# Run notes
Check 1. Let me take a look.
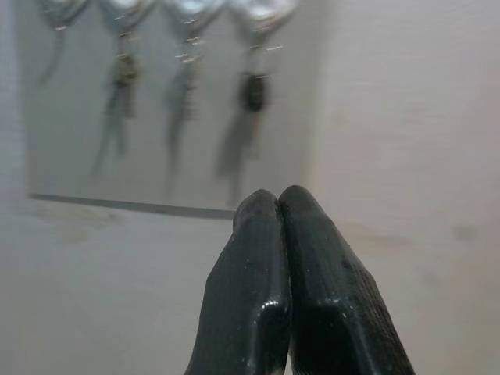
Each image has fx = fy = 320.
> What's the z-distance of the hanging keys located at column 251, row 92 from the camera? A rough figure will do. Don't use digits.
Three hundred six millimetres
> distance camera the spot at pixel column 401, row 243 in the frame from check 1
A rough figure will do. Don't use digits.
Three hundred seventy-three millimetres
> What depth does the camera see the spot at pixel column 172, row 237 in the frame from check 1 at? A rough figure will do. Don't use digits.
Three hundred seventy-one millimetres
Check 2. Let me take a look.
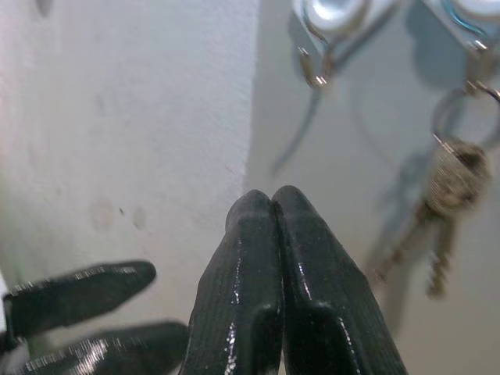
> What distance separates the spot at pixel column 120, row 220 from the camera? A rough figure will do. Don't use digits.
Three hundred twenty-five millimetres
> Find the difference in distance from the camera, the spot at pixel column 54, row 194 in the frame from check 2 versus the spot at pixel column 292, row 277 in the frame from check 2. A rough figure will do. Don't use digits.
Four hundred twenty-eight millimetres
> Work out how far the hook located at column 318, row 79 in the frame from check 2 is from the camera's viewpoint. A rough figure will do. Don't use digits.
One hundred thirty-eight millimetres
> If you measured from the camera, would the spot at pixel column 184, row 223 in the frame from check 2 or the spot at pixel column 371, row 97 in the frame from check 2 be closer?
The spot at pixel column 371, row 97 in the frame from check 2
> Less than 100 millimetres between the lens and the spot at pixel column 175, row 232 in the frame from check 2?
No
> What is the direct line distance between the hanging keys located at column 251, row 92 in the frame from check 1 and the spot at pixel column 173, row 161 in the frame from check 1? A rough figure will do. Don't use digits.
One hundred thirteen millimetres
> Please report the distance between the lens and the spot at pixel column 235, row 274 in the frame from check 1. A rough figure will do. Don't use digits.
Sixty-two millimetres
